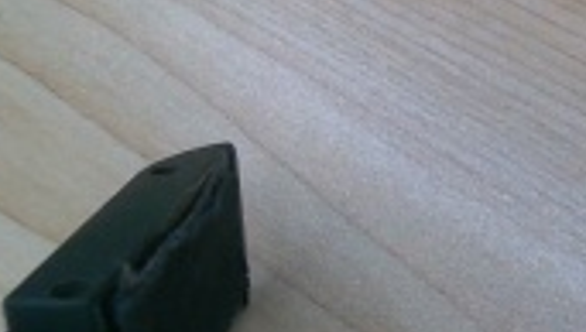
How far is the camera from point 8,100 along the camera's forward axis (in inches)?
5.19

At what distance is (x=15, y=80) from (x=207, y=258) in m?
0.067

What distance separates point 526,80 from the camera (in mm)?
116

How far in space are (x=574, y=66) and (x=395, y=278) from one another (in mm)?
46

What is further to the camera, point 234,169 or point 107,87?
point 107,87

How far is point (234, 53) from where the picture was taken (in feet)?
0.421

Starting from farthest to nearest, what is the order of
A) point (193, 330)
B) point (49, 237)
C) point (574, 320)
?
point (49, 237), point (574, 320), point (193, 330)

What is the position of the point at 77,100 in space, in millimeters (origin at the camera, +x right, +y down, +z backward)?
(-33, -11, -130)

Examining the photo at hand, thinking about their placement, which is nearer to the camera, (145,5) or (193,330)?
(193,330)

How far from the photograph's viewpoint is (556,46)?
11.8 centimetres

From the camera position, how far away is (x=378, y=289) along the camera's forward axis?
0.106m

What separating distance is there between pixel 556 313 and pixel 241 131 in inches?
2.19

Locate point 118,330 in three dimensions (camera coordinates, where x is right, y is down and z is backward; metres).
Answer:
(-0.013, 0.013, -0.064)

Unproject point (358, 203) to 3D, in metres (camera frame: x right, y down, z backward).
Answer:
(0.010, 0.006, -0.112)

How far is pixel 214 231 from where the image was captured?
0.083 metres

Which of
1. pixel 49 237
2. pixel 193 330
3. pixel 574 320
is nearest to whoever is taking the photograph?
pixel 193 330

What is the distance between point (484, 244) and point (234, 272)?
37mm

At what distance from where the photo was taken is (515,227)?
106 millimetres

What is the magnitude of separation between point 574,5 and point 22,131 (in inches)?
3.63

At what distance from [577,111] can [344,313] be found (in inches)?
1.88

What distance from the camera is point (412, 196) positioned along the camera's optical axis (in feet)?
0.364

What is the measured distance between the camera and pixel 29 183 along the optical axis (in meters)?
0.124
